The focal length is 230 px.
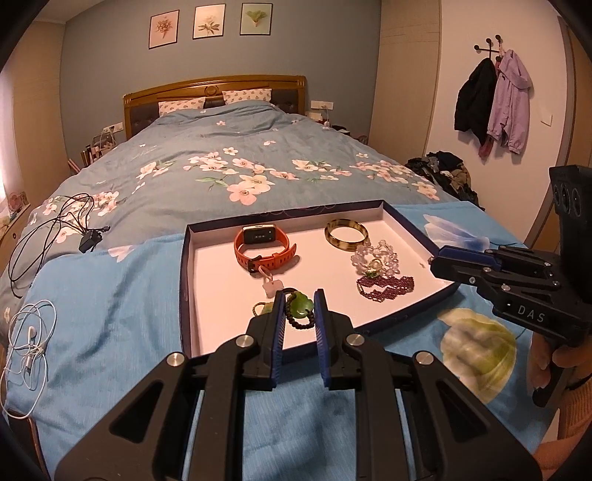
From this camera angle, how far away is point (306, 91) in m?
1.98

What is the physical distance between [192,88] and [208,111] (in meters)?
0.39

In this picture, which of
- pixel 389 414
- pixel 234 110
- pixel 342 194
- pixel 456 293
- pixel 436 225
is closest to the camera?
pixel 389 414

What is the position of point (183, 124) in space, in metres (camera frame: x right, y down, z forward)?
(-0.856, -0.851, 1.385)

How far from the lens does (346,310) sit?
214 millimetres

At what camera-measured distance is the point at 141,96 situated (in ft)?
4.71

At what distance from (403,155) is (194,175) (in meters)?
2.09

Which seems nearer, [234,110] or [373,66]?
[234,110]

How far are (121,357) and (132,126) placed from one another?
2322 mm

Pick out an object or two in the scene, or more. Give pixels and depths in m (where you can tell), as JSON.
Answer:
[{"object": "purple bead bracelet", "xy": [384, 289]}, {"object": "charger", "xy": [88, 242]}, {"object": "orange watch", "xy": [264, 246], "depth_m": 0.286}, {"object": "clear bead bracelet", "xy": [375, 255]}, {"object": "brown bangle", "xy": [346, 234]}, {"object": "dark blue tray", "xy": [183, 281], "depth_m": 0.196}]

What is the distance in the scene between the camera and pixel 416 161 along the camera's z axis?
5.111 ft

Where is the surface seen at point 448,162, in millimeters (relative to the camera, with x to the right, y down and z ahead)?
(1114, -567, 1358)

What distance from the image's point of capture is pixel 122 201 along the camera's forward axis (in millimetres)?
552

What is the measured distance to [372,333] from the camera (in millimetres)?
188

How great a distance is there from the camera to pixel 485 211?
4.077 ft

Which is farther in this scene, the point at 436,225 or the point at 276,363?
the point at 436,225

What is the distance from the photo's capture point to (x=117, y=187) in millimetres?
642

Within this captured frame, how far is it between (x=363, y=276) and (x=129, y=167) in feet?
3.26
